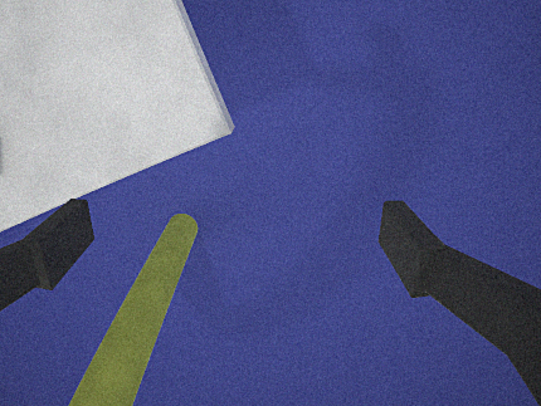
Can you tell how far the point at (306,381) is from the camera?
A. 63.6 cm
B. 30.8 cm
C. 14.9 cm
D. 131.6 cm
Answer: D. 131.6 cm
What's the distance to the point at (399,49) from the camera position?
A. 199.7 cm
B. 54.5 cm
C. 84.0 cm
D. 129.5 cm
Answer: C. 84.0 cm
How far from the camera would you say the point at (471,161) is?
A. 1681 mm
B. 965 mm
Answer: B. 965 mm
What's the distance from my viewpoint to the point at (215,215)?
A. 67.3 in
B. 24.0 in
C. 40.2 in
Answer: C. 40.2 in
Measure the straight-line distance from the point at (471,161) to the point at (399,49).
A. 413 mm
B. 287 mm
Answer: A. 413 mm
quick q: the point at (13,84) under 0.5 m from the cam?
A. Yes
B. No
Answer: A. Yes
